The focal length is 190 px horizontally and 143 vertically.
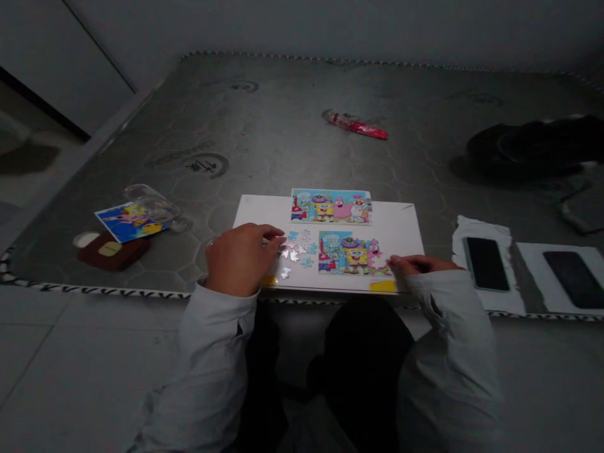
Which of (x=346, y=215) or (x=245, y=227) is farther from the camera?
(x=346, y=215)

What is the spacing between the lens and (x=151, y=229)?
1.522 ft

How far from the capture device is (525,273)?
459 mm

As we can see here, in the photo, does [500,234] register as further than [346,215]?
Yes

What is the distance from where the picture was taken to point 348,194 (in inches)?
15.57

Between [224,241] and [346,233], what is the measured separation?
213mm

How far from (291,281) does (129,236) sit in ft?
1.325

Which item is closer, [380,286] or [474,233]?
[380,286]

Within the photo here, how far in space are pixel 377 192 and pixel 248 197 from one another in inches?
15.04

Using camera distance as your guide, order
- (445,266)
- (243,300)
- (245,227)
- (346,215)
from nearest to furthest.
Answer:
(243,300) < (245,227) < (445,266) < (346,215)

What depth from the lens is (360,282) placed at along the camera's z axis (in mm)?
317

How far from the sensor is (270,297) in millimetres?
415

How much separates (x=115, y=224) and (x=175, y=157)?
32.2 cm

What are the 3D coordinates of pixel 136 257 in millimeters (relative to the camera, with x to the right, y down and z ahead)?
(-384, 95, 443)

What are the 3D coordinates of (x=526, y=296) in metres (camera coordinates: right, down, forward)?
(0.504, 0.208, 0.437)

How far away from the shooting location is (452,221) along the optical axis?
0.527 metres

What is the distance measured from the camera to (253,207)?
0.372 meters

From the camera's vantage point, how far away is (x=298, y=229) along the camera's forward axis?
356mm

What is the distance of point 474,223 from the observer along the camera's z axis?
513 mm

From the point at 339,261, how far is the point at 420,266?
12.1 cm

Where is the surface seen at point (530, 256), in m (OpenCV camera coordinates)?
(0.557, 0.095, 0.477)

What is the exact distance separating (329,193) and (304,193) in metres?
0.050

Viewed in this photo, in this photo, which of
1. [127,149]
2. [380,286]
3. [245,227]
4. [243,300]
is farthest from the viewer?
[127,149]
